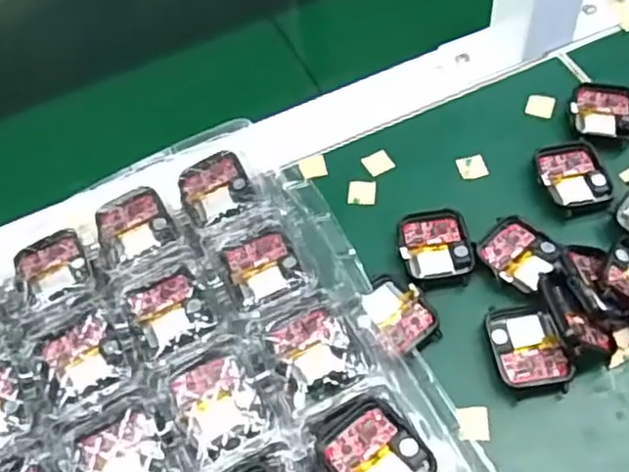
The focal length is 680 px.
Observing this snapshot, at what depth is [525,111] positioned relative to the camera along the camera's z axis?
1.384 ft

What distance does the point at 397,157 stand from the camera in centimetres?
41.4

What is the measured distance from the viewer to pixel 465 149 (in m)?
0.413

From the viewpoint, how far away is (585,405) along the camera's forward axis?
0.325 m

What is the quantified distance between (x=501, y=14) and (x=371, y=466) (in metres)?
0.302

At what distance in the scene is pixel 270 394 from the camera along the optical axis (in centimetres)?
31.0

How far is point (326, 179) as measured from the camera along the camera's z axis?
0.410 meters

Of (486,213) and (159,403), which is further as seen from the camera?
(486,213)

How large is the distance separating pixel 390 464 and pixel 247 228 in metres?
0.142

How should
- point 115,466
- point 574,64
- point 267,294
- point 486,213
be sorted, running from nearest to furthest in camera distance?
point 115,466 < point 267,294 < point 486,213 < point 574,64

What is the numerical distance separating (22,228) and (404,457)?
242mm

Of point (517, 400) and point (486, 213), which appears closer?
point (517, 400)

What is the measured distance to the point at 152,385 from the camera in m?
0.317

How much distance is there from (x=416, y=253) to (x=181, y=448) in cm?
15.8

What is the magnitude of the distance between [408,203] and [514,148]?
0.247 feet

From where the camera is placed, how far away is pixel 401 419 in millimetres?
286

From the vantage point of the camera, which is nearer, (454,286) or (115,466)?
(115,466)

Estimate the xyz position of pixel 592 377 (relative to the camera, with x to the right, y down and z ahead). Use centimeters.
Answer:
(13.5, 6.9, 33.1)

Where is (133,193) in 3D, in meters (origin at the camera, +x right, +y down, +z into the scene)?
(-0.101, -0.024, 0.383)

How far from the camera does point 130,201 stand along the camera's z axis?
38.1 centimetres

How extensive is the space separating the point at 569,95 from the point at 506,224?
0.106 m

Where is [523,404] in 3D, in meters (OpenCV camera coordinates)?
(0.101, 0.081, 0.328)

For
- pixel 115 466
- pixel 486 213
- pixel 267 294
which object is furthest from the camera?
pixel 486 213
